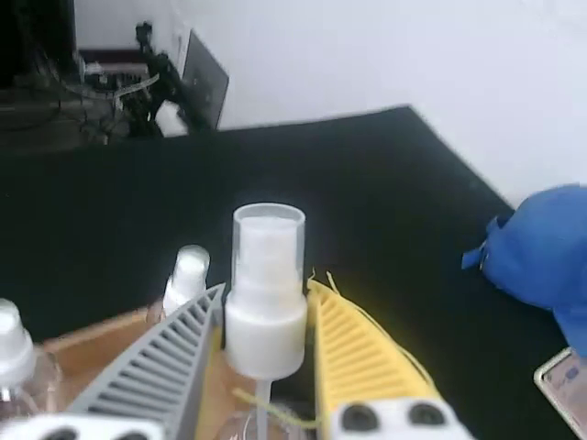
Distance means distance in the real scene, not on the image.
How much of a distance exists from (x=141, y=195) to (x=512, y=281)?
1.411ft

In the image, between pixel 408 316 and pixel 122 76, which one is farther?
pixel 122 76

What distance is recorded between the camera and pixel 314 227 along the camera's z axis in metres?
0.478

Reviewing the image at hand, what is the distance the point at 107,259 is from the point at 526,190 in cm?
55.6

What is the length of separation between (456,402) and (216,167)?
350 millimetres

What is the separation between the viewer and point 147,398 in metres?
0.081

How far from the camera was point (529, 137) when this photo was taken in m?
0.576

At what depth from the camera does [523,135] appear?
0.581 meters

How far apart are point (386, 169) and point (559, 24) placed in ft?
0.880

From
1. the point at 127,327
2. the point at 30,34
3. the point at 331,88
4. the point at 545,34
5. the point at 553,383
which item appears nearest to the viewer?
the point at 127,327

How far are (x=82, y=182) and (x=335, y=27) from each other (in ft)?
1.950

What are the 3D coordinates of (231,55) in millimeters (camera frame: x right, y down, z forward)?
(-142, -439, 1157)

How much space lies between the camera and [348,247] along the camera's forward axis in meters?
0.475

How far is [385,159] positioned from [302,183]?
15.3 centimetres

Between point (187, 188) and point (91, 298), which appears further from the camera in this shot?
point (187, 188)

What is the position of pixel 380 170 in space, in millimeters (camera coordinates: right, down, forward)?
(135, -61, 582)

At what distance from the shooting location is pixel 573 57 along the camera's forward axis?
507mm

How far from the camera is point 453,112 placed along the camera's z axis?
660 mm

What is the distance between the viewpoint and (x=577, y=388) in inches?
17.16

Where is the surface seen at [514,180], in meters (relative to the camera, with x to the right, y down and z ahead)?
(0.335, -0.050, 0.609)

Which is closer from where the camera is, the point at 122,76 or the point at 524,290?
the point at 524,290

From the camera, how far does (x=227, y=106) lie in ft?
4.108

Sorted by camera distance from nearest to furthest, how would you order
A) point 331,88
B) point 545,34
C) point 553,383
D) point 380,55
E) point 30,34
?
1. point 553,383
2. point 545,34
3. point 380,55
4. point 331,88
5. point 30,34
